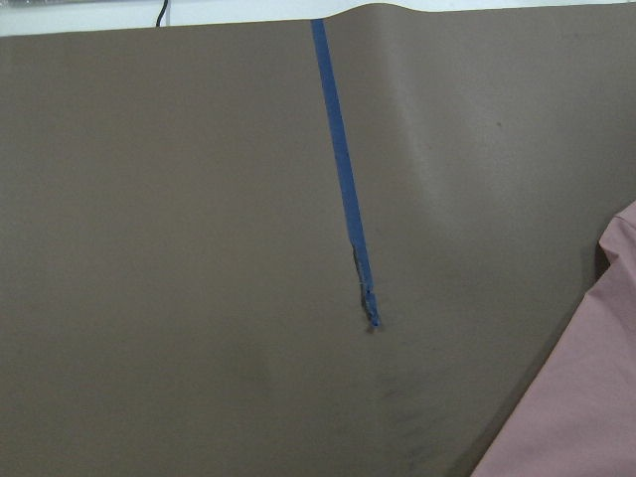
For point (x=233, y=206) and point (x=85, y=397), whose distance to the camera is larger?
point (x=233, y=206)
How much further away from here is point (x=68, y=52) than point (x=10, y=399) in cm? Roughly is fine. Digits only.
10
Find the depth of point (x=291, y=175). Use cm. Roughly is fine. Digits only.
31
Please compute the straight-line distance between point (x=233, y=206) and point (x=68, y=52). Use cm. Roughly is fine. Digits only.
18
How far away does point (x=227, y=253) sit from the point where this was shot in cm? Roughly is fine. Digits only.
29
I'm checking: point (x=499, y=343) further than 20 centimeters from the camera? True or false?
True
